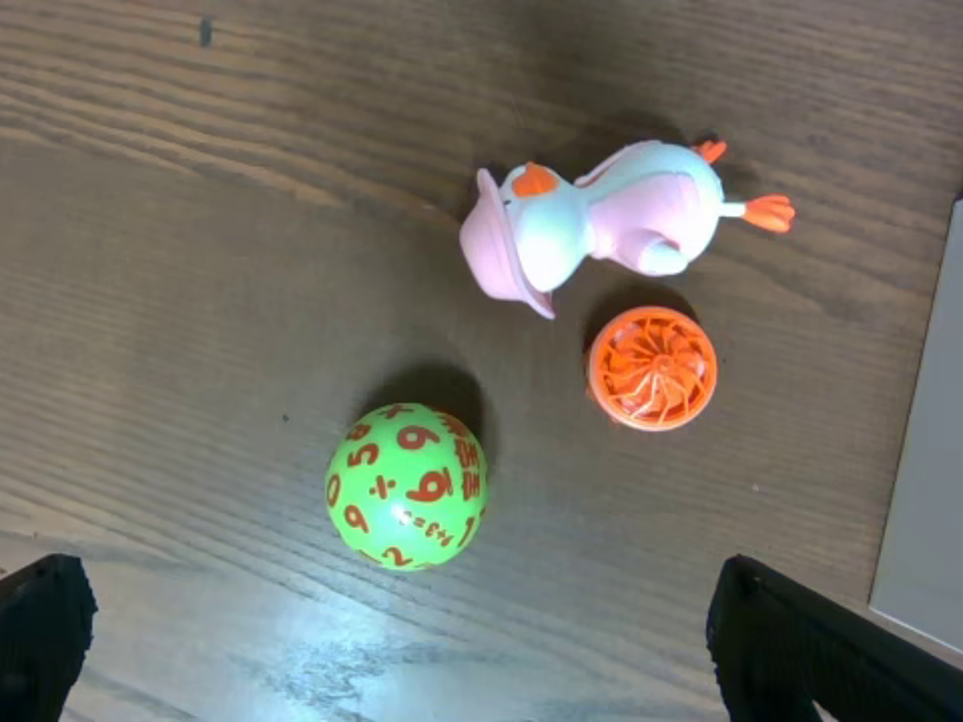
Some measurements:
Q: Pulling a string tight with the orange toy at (653, 357) as the anchor and the green ball at (408, 490) as the far end, which way does it stretch in the image, left or right?
A: left
Q: In pixel coordinates, is x of the orange toy at (653, 357) minus x of the green ball at (408, 490) negative or positive?
A: positive
Q: Suppose the wrist-camera picture is spun 180 degrees. Of the orange toy at (653, 357) or the green ball at (408, 490), which ends up closer to the image's bottom?
A: the orange toy
Q: If your eyes travel down the frame, which of the green ball at (408, 490) or the orange toy at (653, 357) is the final one they meet?
A: the green ball
